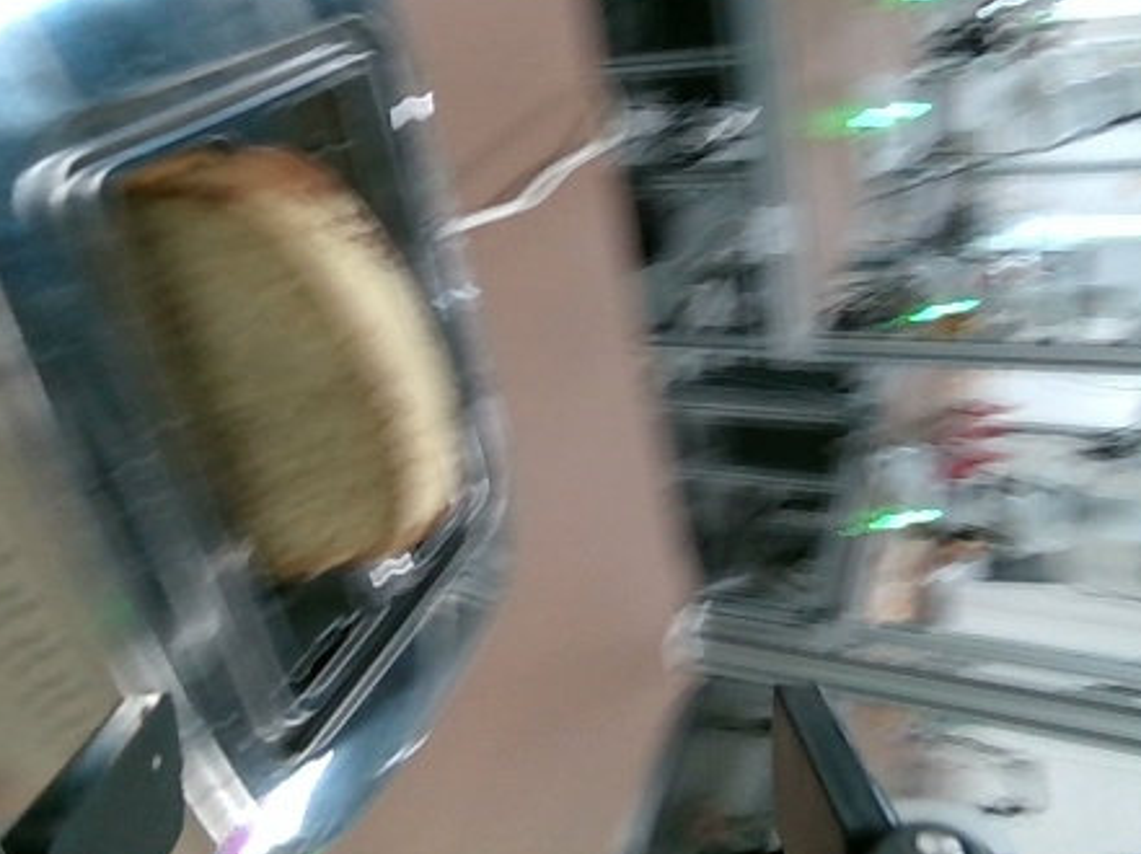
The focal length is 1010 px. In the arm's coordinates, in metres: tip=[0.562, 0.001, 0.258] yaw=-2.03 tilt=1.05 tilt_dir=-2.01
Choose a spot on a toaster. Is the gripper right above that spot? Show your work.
Toaster: at (24, 438)
Where the gripper would land: (122, 609)
Gap right in the picture ~ -0.018 m
Gap up in the picture ~ 0.039 m
Picture right, in the arm's axes = (cos(yaw), sin(yaw)) = (cos(-2.03), sin(-2.03)) = (-0.443, -0.896)
Picture up, in the arm's axes = (-sin(yaw), cos(yaw)) = (0.896, -0.443)
Move = gap right * picture right + gap up * picture up = -0.018 * (-0.443, -0.896) + 0.039 * (0.896, -0.443) = (0.043, -0.001) m
Target = tip + move = (0.562, 0.001) + (0.043, -0.001) = (0.605, 0.000) m
Length of the move = sqrt(0.043**2 + (-0.001)**2) = 0.043 m
Lined up (within 0.02 m)? 0.043 >= 0.02, so no
